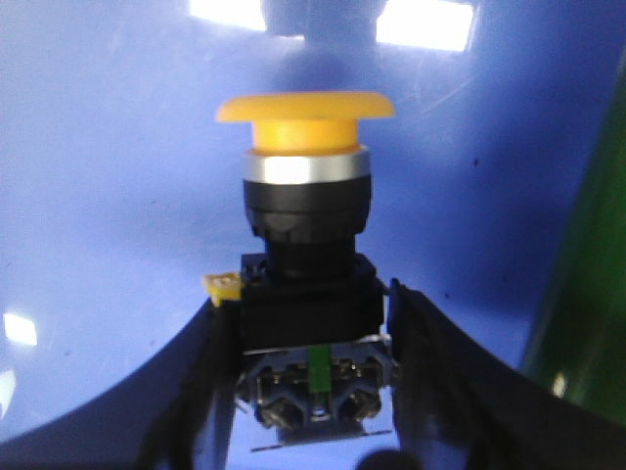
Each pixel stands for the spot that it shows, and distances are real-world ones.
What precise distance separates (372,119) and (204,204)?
6.1 centimetres

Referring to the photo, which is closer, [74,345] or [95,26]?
[95,26]

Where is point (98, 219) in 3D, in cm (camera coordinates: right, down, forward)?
(-7.3, 0.2, 16.3)

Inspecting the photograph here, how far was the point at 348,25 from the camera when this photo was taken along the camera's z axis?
0.135 m

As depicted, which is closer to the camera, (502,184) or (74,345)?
(502,184)

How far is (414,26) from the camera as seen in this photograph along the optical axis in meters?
0.133

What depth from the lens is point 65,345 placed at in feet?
0.606

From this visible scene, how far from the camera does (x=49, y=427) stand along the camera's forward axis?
66 millimetres

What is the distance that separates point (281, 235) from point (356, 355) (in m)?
0.033

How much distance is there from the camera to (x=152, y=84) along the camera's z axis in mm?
144

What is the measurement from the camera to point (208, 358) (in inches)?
3.39

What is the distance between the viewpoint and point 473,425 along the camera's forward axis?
0.243 feet

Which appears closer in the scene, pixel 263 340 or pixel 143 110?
pixel 263 340

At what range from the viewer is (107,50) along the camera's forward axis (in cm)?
14.1

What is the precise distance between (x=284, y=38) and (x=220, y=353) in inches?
3.50

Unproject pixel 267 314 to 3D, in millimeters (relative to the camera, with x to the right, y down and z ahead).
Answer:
(-10, 22, 103)

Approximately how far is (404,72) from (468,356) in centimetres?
8.3

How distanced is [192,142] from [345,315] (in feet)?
0.256

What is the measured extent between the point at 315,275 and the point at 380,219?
0.057 m

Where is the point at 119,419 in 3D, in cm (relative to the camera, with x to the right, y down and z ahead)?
(-2.7, 2.9, 6.7)

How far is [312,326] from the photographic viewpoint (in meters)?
0.105

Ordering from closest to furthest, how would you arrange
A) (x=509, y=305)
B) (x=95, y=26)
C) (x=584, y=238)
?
1. (x=584, y=238)
2. (x=95, y=26)
3. (x=509, y=305)

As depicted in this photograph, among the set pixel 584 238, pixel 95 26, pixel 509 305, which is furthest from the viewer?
pixel 509 305
